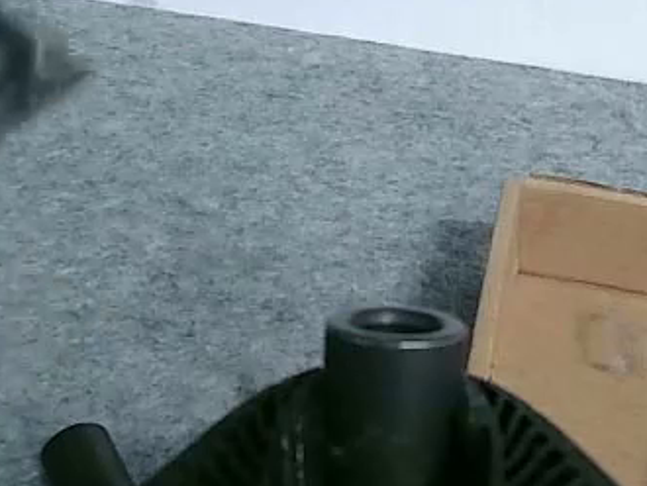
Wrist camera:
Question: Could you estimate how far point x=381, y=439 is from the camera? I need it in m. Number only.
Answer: 0.11

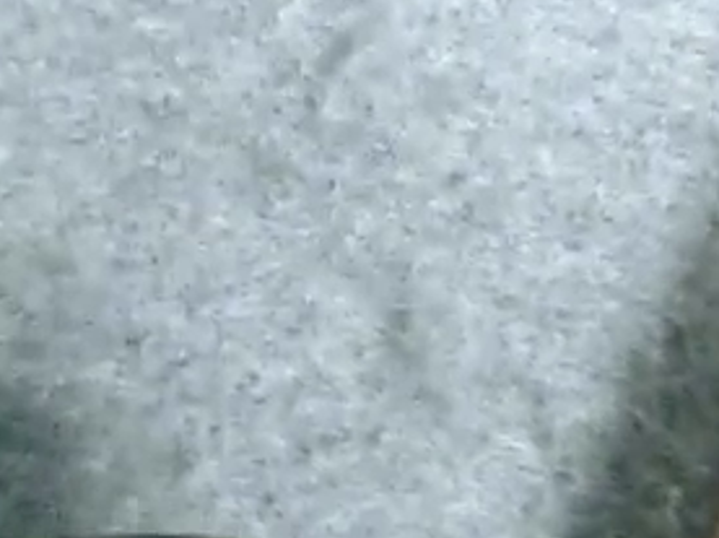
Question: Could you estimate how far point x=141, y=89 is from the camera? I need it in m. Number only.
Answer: 0.23

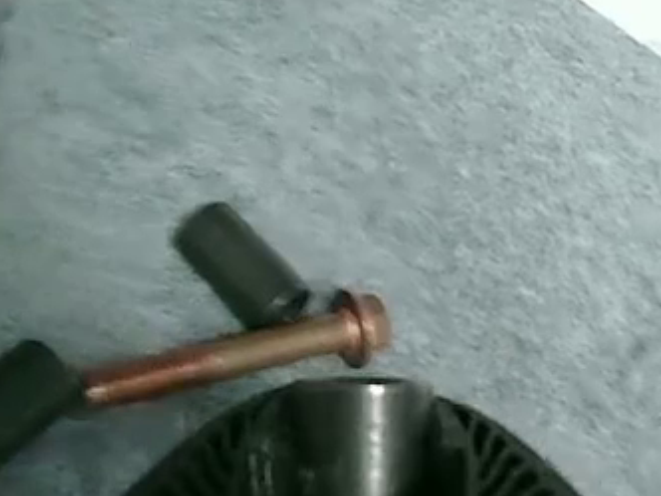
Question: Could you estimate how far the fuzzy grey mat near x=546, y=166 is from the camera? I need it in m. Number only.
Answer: 0.32

